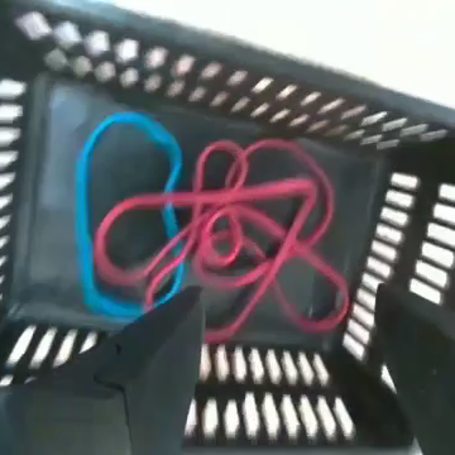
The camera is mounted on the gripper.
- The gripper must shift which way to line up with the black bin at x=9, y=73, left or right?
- That's left.
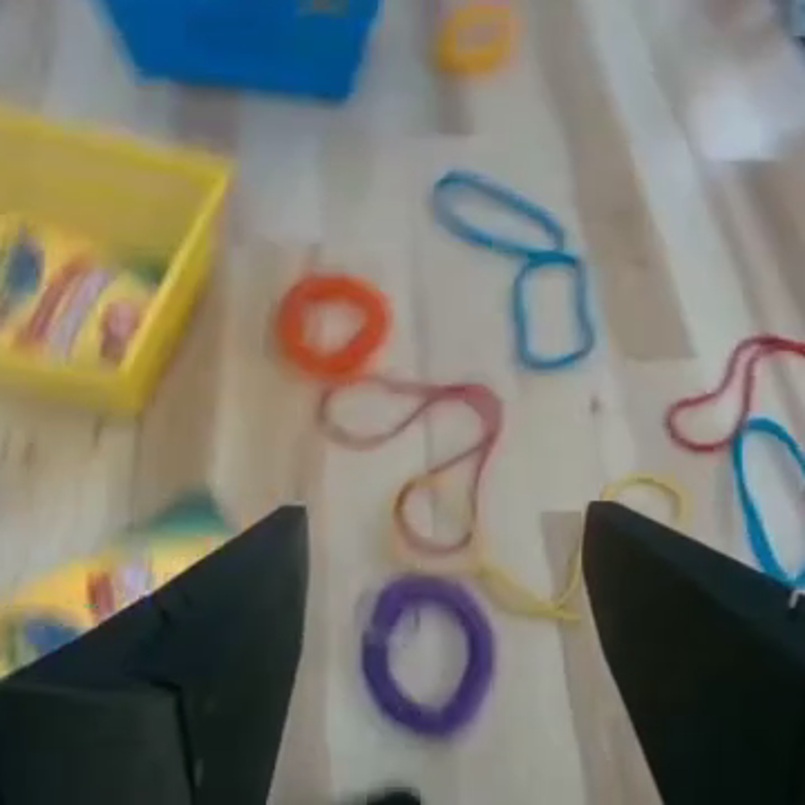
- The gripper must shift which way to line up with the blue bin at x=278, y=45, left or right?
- That's left.
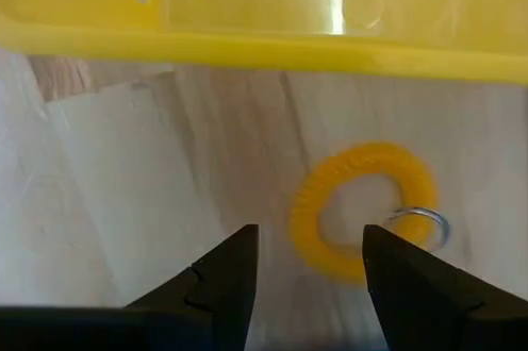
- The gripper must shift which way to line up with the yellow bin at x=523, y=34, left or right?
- That's right.
